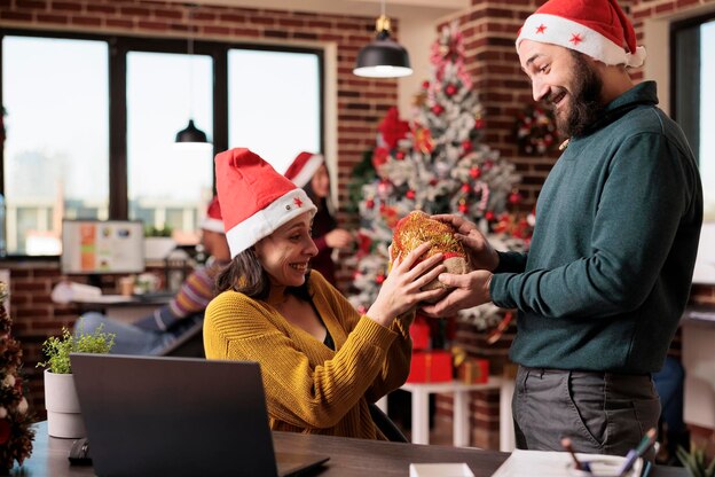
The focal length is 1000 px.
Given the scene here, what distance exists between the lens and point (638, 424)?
2.10 m

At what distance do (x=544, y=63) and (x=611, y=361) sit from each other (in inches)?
25.7

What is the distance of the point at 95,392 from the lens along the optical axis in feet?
5.39

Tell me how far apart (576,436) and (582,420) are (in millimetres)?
41

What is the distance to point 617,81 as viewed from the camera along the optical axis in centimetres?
217

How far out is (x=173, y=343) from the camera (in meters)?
4.54

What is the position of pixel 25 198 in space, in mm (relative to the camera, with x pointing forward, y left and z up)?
(7379, 2460, 293)

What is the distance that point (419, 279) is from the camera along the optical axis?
2.12m

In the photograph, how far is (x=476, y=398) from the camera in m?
6.02

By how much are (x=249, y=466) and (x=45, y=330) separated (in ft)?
19.5

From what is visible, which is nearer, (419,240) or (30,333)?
(419,240)

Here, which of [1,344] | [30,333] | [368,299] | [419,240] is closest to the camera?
[1,344]

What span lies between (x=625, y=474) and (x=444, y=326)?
4.24 m

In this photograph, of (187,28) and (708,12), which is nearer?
(708,12)

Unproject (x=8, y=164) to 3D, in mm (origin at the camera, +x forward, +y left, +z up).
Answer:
(7309, 2563, 543)

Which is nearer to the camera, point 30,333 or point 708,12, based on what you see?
point 708,12

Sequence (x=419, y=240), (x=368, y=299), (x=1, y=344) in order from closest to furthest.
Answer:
(x=1, y=344) → (x=419, y=240) → (x=368, y=299)

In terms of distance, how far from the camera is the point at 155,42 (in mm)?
7595

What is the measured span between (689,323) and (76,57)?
15.8ft

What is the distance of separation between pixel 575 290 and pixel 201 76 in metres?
6.15

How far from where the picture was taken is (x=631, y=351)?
204 cm

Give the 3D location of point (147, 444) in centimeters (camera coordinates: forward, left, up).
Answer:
(163, 34, -34)

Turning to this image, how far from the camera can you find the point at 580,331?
2.07 metres
